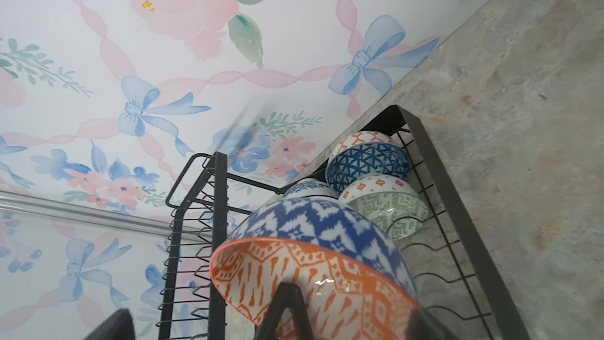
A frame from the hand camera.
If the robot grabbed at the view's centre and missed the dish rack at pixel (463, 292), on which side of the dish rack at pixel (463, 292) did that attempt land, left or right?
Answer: Left.
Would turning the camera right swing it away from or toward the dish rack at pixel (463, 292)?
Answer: Toward.
